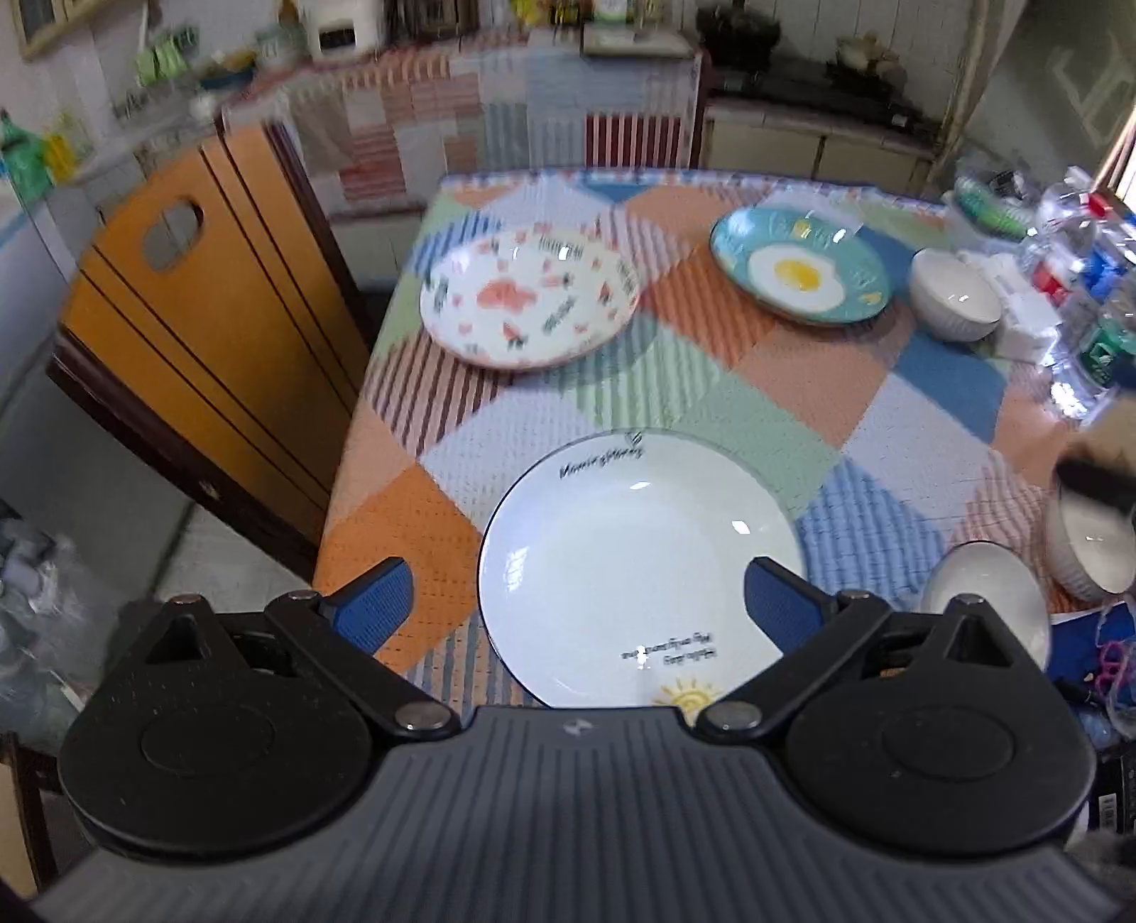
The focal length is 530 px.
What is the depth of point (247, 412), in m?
0.504
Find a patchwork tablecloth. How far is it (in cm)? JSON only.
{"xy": [711, 397], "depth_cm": 42.1}
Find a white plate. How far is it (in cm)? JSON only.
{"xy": [632, 561], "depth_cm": 33.6}
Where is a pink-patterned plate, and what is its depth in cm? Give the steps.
Location: (530, 308)
Edges: (422, 318), (637, 277)
Size in the image = sqrt((637 - 422)^2 + (318 - 277)^2) = 219 px
Real size ≈ 19.7 cm
Distance from the camera = focal length * real size / size in the image = 530 * 19.7 / 219 = 47.7 cm
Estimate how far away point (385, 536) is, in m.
0.356
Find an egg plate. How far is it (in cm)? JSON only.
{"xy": [799, 265], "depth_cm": 51.1}
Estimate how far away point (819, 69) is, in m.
1.216
